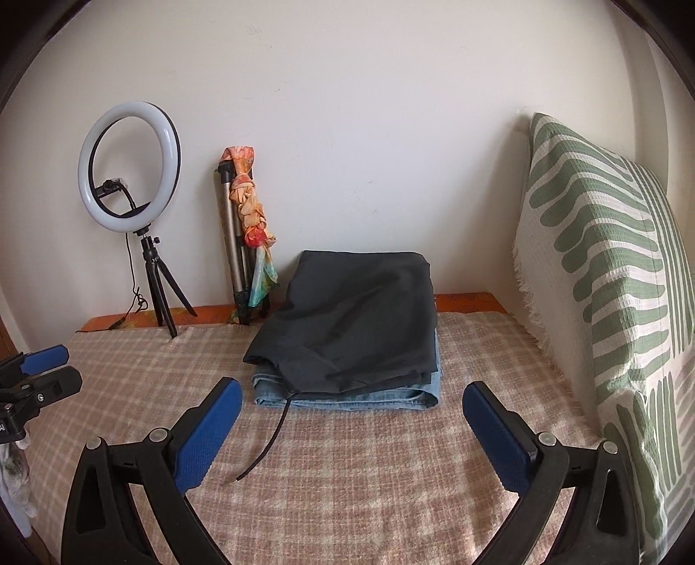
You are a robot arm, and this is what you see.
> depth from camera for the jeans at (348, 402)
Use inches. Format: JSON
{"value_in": 12.1}
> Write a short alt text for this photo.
A gripper reaches toward a stack of folded clothes on a surface covered with a checked cloth.
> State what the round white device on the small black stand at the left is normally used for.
Lighting for photos or videos
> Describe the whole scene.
A dark folded garment lies on top of a blue one on a checked cloth, with a drawstring or cord trailing toward the camera. Behind them, against a plain pale wall, are a ring light on a small tripod and a collapsed stand with a colorful cloth tied to it. A green and white patterned fabric is draped on the right, and black gripper jaws with blue pads show in the foreground.
